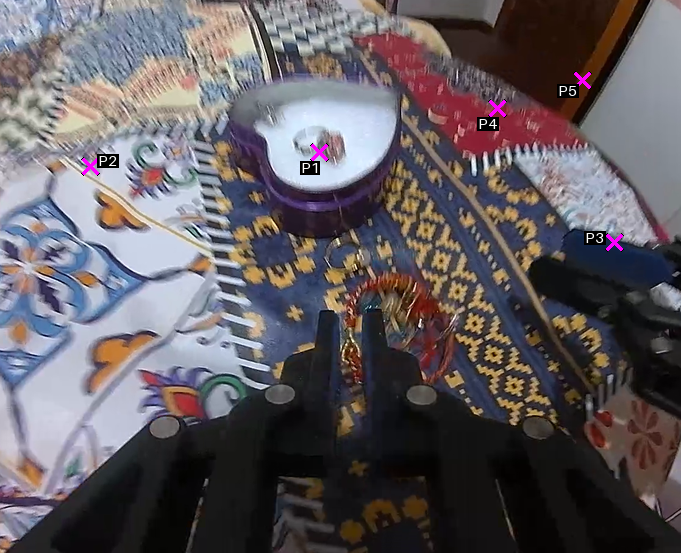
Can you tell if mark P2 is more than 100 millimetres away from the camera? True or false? true
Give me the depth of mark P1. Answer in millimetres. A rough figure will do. about 183 millimetres
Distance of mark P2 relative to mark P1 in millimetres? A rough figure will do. about 142 millimetres
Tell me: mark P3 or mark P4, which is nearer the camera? mark P3
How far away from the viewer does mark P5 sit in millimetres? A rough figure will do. about 868 millimetres
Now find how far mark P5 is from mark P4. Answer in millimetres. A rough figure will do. about 991 millimetres
